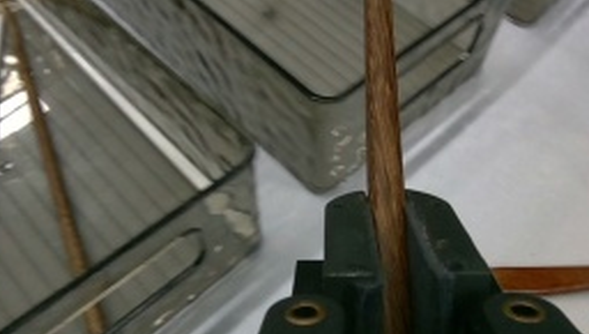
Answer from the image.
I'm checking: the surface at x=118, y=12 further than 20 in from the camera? no
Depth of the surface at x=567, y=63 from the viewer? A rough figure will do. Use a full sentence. The surface at x=567, y=63 lies at roughly 13 in from the camera.
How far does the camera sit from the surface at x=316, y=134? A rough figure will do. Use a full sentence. The scene depth at the surface at x=316, y=134 is 9 in.
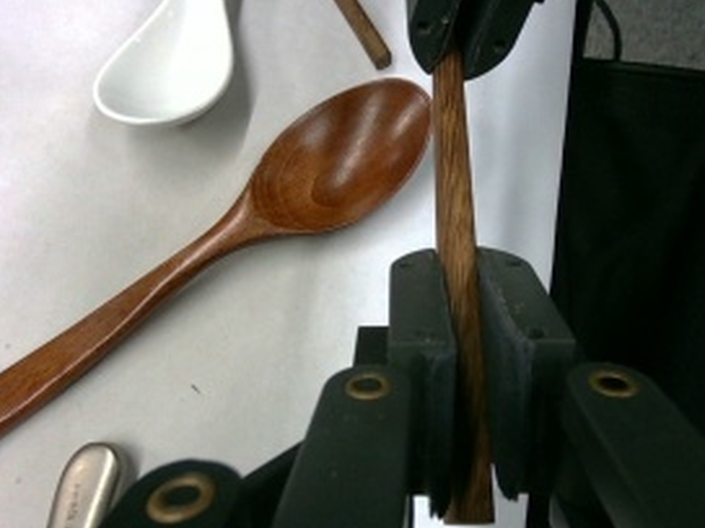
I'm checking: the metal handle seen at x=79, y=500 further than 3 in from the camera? yes
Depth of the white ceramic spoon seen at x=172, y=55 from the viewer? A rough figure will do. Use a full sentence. The white ceramic spoon seen at x=172, y=55 lies at roughly 8 in from the camera.
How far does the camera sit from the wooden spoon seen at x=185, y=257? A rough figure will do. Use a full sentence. The scene depth at the wooden spoon seen at x=185, y=257 is 7 in.
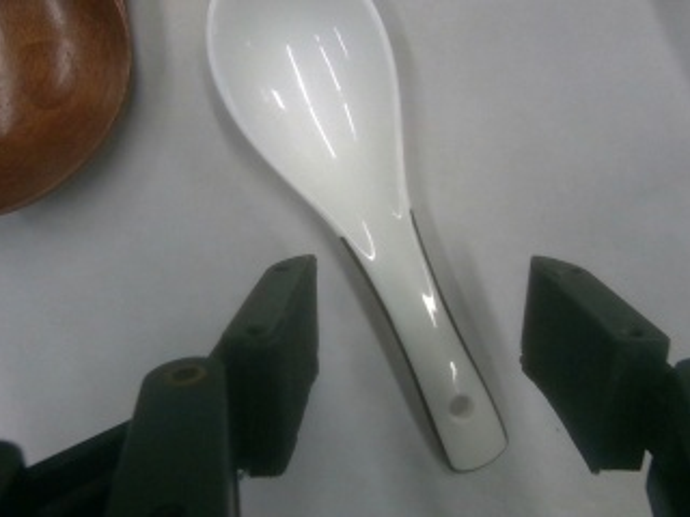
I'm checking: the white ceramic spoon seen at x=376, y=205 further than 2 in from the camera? yes
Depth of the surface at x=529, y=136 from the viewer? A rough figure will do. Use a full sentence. The surface at x=529, y=136 lies at roughly 5 in from the camera.
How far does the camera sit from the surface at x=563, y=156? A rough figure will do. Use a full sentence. The scene depth at the surface at x=563, y=156 is 5 in.
